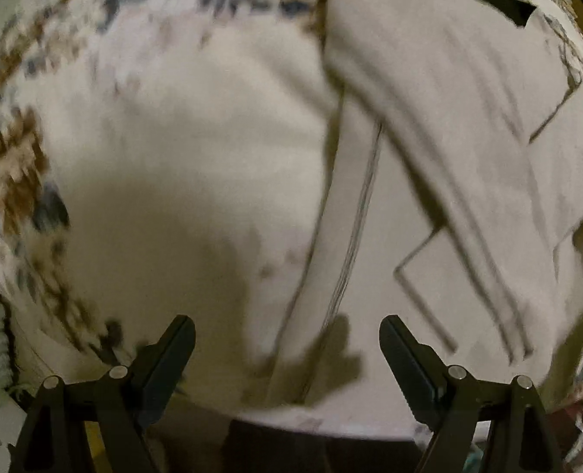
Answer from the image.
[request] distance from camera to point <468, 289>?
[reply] 124mm
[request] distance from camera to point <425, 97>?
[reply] 120mm
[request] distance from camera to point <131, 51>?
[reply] 130mm
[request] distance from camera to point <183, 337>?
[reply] 91mm
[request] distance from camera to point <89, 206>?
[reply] 141mm
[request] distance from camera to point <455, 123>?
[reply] 120mm
